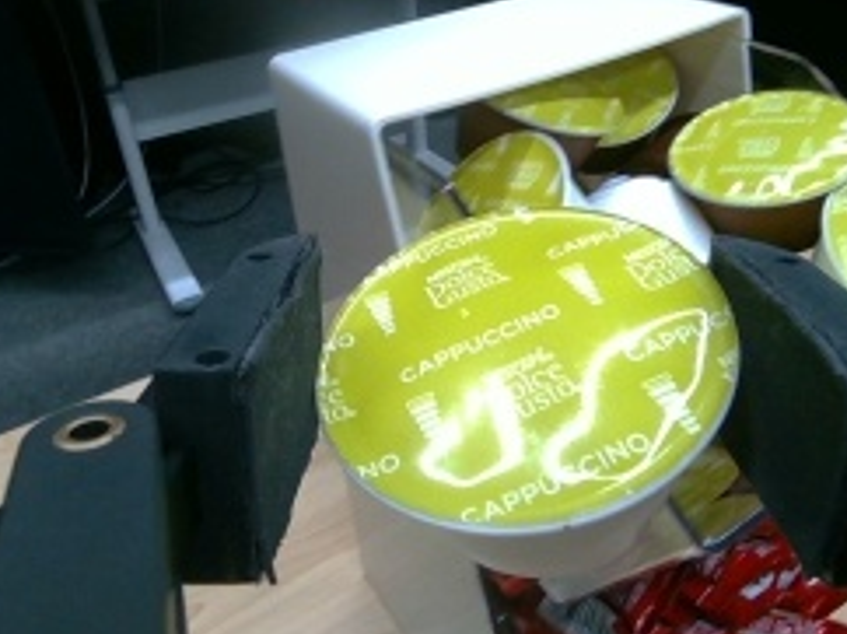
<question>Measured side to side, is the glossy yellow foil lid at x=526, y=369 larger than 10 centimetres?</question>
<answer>No</answer>
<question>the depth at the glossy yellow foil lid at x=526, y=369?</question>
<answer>About 89 millimetres from the camera.</answer>
